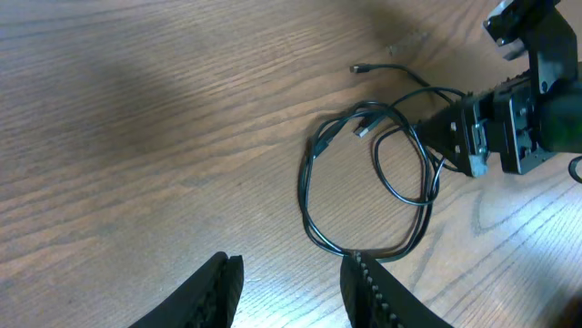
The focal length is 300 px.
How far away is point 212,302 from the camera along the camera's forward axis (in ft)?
0.248

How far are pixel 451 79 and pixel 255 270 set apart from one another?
368 mm

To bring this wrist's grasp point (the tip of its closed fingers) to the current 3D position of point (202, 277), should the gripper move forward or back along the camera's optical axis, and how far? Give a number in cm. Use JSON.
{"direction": "back", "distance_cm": 2.1}

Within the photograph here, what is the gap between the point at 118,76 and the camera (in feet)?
0.937

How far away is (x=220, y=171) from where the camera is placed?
0.293 meters

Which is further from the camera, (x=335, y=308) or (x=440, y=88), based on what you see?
(x=440, y=88)

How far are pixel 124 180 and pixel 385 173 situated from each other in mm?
275

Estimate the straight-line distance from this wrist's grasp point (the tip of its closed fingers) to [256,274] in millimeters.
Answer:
202

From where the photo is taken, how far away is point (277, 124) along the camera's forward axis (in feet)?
1.060

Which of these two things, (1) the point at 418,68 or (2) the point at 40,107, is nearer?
(2) the point at 40,107

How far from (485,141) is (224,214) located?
238 mm

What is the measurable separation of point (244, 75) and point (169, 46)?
82 millimetres

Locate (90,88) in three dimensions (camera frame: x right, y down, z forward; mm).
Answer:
(-191, -71, 275)

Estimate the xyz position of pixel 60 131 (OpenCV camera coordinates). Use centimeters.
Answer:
(-20.7, -2.9, 25.9)

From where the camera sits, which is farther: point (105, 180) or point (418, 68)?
point (418, 68)

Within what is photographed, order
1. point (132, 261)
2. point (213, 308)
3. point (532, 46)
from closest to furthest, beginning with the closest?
point (213, 308), point (532, 46), point (132, 261)

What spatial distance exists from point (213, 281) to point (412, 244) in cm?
31.1

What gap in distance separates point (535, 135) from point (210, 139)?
0.924ft

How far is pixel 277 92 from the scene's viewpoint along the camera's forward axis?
1.089 ft

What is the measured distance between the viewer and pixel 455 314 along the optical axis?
334 millimetres

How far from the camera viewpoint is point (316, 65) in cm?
35.5

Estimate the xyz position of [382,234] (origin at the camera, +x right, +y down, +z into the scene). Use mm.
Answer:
(100, 79, 330)

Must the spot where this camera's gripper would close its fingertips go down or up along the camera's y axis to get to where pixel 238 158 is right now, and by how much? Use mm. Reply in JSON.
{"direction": "up", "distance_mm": 40}

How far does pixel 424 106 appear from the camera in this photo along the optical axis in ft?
1.284

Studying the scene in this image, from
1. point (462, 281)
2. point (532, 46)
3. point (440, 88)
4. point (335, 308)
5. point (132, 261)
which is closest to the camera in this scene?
point (532, 46)

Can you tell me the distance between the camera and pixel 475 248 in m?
0.363

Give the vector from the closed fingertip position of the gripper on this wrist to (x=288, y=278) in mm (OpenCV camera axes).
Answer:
(-3, 78, 194)
